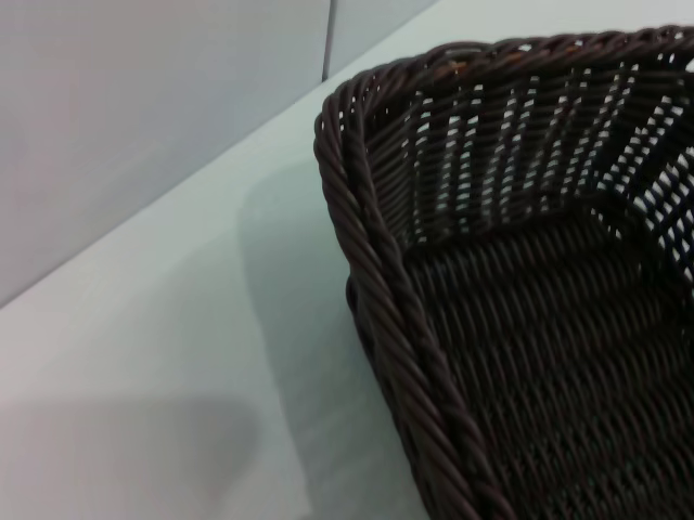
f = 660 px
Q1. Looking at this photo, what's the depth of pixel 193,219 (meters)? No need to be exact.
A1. It's 0.38 m away.

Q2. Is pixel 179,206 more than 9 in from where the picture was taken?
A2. Yep

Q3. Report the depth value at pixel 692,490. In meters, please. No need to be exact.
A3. 0.33 m.

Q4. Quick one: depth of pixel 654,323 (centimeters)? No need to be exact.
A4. Roughly 37 cm.

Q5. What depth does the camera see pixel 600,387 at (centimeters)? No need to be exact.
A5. 35 cm from the camera.

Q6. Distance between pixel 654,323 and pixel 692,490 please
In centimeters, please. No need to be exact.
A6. 9 cm

